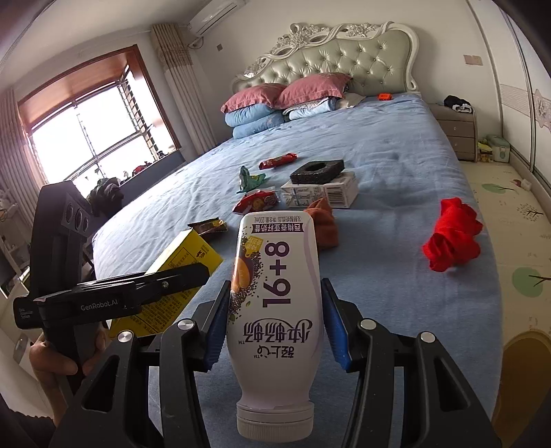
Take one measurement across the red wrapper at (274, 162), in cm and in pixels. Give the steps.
Physical size ≈ 11.2 cm
Endpoints: (259, 167), (297, 155)
Size in the image = √((297 - 259)² + (167 - 155)²) = 40 px
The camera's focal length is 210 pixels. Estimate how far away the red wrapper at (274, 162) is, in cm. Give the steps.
Depth = focal length × physical size / size in the image = 210 × 11.2 / 40 = 58.8 cm
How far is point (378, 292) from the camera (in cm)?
16.2
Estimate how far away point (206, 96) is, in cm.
224.3
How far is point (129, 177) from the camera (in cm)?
220.8
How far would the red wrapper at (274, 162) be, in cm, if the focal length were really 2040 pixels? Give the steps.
Depth = focal length × physical size / size in the image = 2040 × 11.2 / 40 = 571.2 cm
